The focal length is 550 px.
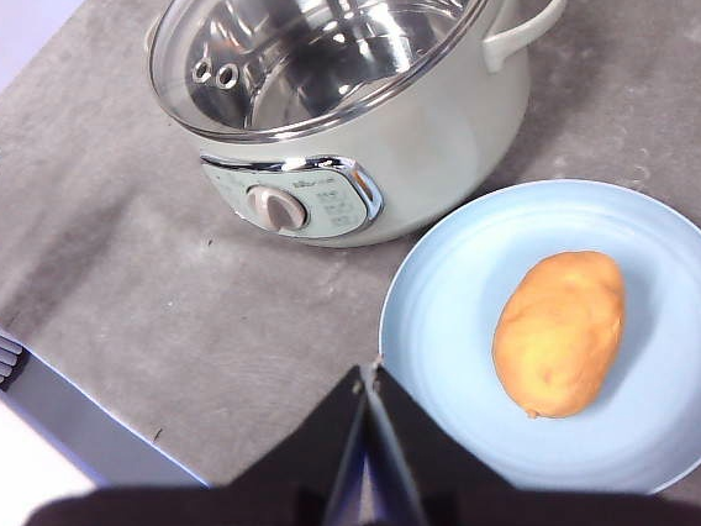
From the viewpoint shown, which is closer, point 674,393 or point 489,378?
point 674,393

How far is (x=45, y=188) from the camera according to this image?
61.2cm

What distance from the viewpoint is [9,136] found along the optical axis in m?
0.70

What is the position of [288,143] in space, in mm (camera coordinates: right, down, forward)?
(-35, -68, 318)

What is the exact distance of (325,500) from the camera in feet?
0.24

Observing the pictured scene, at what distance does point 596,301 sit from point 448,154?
0.413 feet

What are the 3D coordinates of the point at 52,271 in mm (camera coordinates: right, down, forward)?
(-281, 8, 538)

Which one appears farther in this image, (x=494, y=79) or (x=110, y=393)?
(x=110, y=393)

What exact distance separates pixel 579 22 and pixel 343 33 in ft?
0.63

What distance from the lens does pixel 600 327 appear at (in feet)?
0.91

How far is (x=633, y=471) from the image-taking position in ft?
0.93

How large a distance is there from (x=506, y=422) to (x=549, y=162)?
0.19 meters

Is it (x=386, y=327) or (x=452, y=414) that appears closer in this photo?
(x=452, y=414)

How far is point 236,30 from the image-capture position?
435mm

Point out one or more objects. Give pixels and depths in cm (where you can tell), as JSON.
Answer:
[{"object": "glass lid", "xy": [322, 52]}, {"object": "blue plate", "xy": [444, 299], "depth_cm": 37.0}, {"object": "orange-brown potato", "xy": [558, 331], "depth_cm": 27.7}, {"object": "pale green steamer", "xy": [420, 140], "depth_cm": 32.6}]

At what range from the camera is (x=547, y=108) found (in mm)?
424

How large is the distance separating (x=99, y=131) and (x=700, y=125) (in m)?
0.57

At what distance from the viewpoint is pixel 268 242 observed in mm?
457
